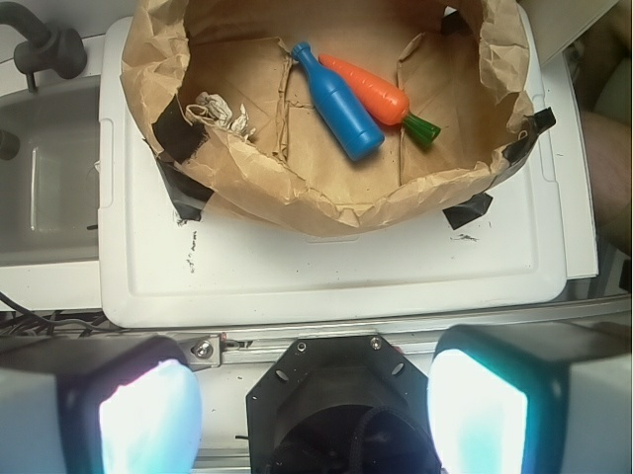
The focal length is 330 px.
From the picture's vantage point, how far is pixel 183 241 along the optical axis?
0.940 feet

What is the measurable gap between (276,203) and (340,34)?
0.703 feet

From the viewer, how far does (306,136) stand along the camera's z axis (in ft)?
0.949

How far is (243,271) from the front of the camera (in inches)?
11.18

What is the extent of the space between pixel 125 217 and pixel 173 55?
154 millimetres

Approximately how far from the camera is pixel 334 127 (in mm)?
272

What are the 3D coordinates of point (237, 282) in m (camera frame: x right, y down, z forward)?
(-0.055, 0.036, 0.284)

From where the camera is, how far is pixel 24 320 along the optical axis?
28.7 cm

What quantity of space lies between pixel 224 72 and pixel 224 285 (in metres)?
0.192

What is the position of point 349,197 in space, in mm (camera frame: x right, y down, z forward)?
(43, -40, 288)

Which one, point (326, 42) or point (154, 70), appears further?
point (326, 42)

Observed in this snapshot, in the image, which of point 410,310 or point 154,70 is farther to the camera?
point 410,310

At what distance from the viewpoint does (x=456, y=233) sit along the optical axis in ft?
0.929

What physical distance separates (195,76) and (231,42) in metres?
0.045

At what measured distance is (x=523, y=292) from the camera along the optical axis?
278 millimetres

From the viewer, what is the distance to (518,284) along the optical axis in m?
0.279

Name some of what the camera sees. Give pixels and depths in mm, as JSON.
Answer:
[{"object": "carrot", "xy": [374, 94], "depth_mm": 270}, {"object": "bag", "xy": [327, 203], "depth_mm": 156}, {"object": "grey sink", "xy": [49, 177], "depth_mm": 298}, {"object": "blue bottle", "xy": [339, 100], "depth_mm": 265}]

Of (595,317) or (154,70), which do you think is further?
(595,317)
